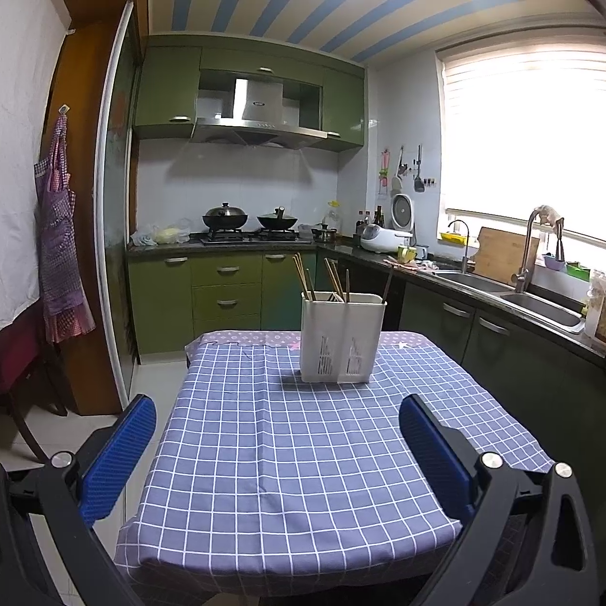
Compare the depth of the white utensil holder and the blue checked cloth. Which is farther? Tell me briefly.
That's the white utensil holder.
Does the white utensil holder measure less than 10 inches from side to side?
yes
